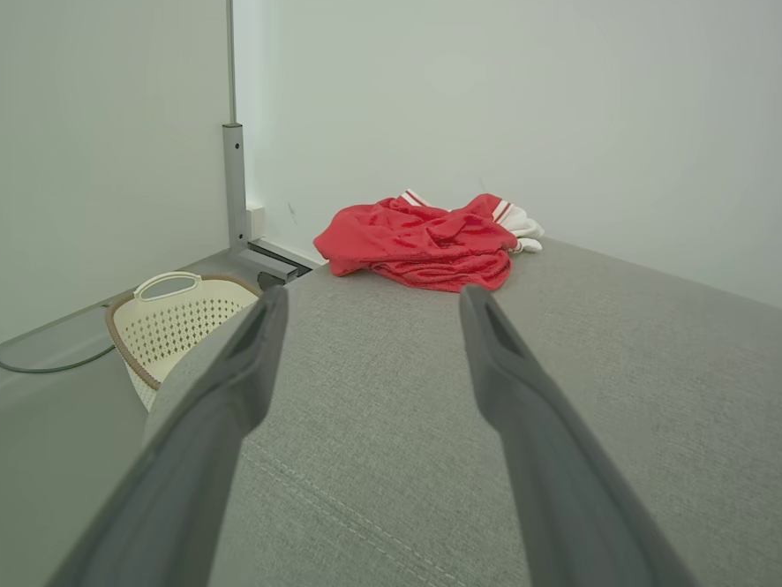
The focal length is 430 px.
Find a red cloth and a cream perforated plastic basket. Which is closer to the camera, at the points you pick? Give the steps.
Red cloth: pixel (436, 248), depth ≈ 43.0 cm
Cream perforated plastic basket: pixel (158, 325), depth ≈ 80.6 cm
Comparison: 43.0 < 80.6
Closer: red cloth
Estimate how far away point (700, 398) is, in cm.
30.0
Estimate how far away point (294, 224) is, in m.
1.078
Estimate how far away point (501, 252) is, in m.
0.448
